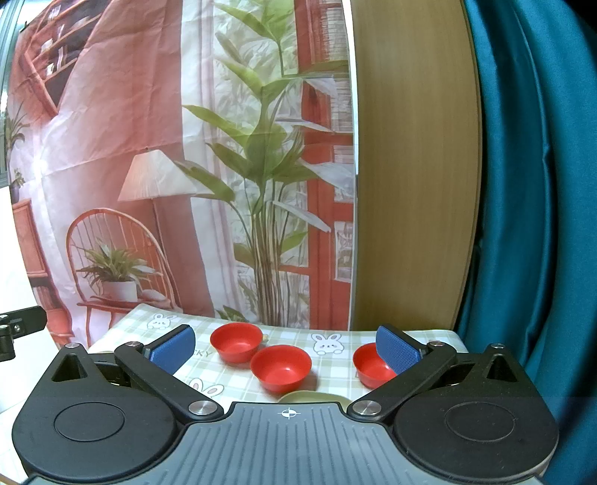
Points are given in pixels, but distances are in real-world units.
Say how far pixel (x=419, y=280) is from pixel (x=134, y=249).
81.2cm
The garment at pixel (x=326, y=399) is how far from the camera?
not in the image
Tell me the distance from the viewpoint to the checked tablecloth at pixel (x=336, y=336).
68.5cm
